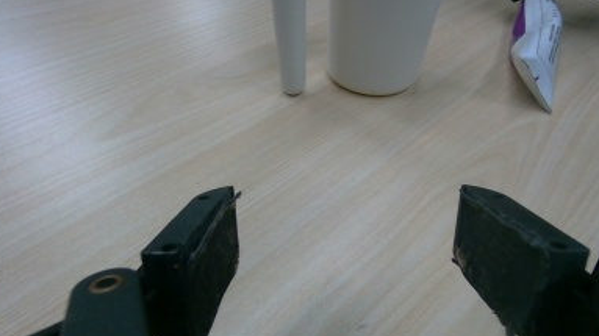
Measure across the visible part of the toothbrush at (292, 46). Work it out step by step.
Physical span ≈ 1.8 cm
Opposite edges: (277, 46), (305, 46)
Apparent span = 305 - 277 = 28 px
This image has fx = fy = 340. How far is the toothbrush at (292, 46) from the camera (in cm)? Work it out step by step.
Depth = focal length × physical span / apparent span = 340 × 1.8 / 28 = 21.9 cm
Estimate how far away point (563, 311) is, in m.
0.067
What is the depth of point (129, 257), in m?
0.151
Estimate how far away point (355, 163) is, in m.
0.199
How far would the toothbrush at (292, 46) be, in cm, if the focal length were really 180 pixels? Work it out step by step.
Depth = focal length × physical span / apparent span = 180 × 1.8 / 28 = 11.6 cm
